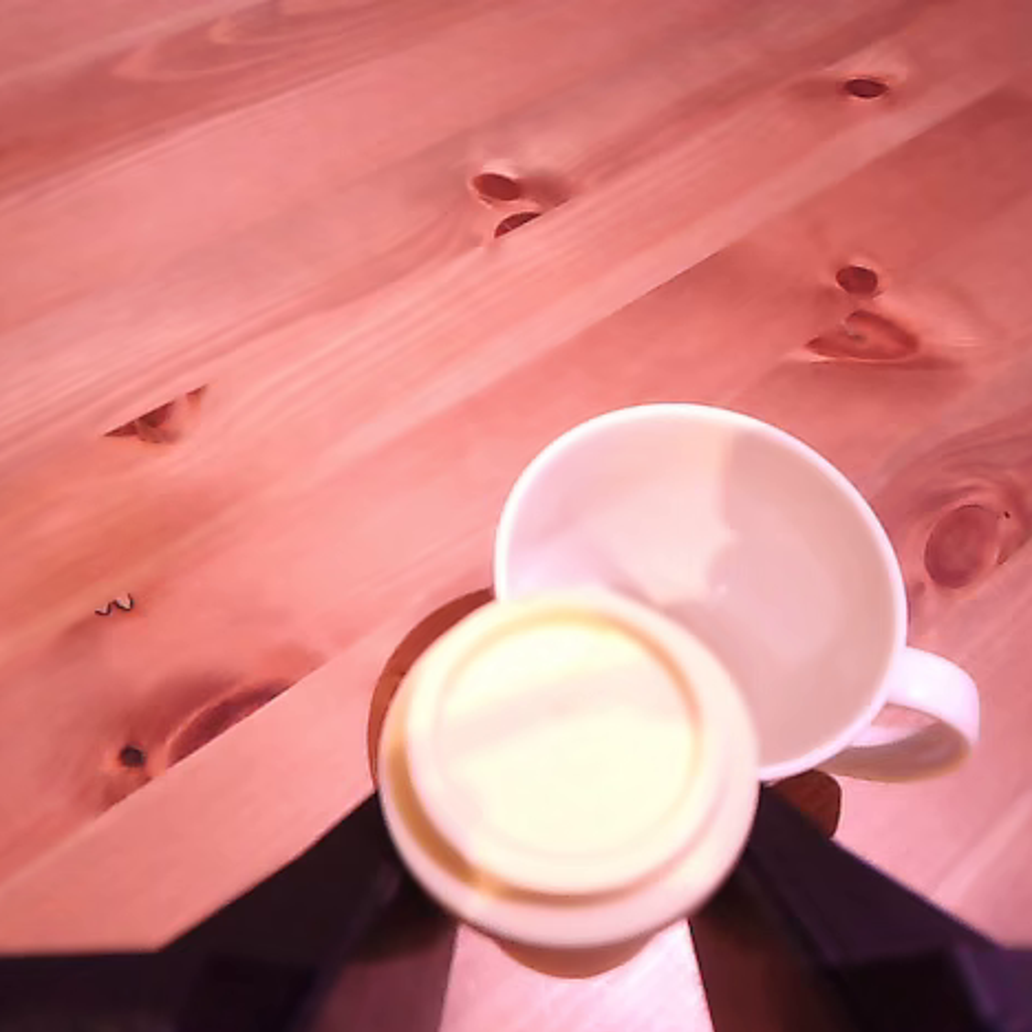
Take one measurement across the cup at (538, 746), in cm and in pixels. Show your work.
Physical size ~ 3.1 cm
Edges: (424, 655), (713, 887)
Size in pixels = sqrt((713 - 424)**2 + (887 - 655)**2) = 371 px
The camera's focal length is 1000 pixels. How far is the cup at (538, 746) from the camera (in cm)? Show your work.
Depth = focal length * physical size / size in pixels = 1000 * 3.1 / 371 = 8.4 cm
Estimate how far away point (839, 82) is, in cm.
38.6
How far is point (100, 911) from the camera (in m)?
0.214
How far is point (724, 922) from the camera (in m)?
0.101
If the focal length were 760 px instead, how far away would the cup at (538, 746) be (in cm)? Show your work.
Depth = focal length * physical size / size in pixels = 760 * 3.1 / 371 = 6.4 cm
